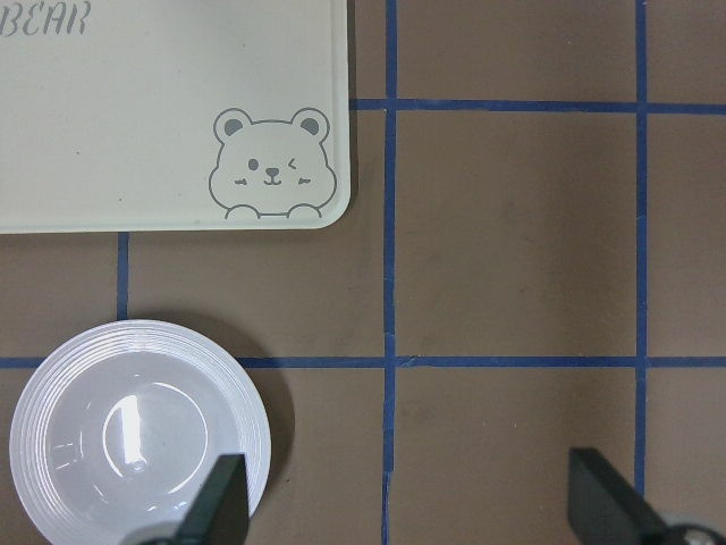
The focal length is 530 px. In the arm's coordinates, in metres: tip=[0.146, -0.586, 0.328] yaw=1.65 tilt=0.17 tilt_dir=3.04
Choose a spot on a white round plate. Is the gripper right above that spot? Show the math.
White round plate: pixel (125, 420)
Where the gripper would land: (369, 356)
Gap right in the image ≈ -0.223 m
Gap up in the image ≈ -0.053 m
Image right, in the arm's axes = (cos(yaw), sin(yaw)) = (cos(1.65), sin(1.65)) = (-0.079, 0.997)
Image up, in the arm's axes = (-sin(yaw), cos(yaw)) = (-0.997, -0.079)
Move = gap right × image right + gap up × image up = -0.223 × (-0.079, 0.997) + (-0.053) × (-0.997, -0.079) = (0.070, -0.218) m
Target = tip + move = (0.146, -0.586) + (0.070, -0.218) = (0.216, -0.804) m
Length of the move = √(0.070² + (-0.218)²) = 0.229 m
Lined up (within 0.02 m)? 0.229 ≥ 0.02, so no
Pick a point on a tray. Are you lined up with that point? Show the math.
Tray: pixel (154, 114)
Where the gripper would land: (369, 356)
Gap right in the image ≈ -0.191 m
Gap up in the image ≈ 0.226 m
Image right, in the arm's axes = (cos(yaw), sin(yaw)) = (cos(1.65), sin(1.65)) = (-0.079, 0.997)
Image up, in the arm's axes = (-sin(yaw), cos(yaw)) = (-0.997, -0.079)
Move = gap right × image right + gap up × image up = -0.191 × (-0.079, 0.997) + 0.226 × (-0.997, -0.079) = (-0.210, -0.208) m
Target = tip + move = (0.146, -0.586) + (-0.210, -0.208) = (-0.064, -0.794) m
Length of the move = √((-0.210)² + (-0.208)²) = 0.296 m
Lined up (within 0.02 m)? 0.296 ≥ 0.02, so no
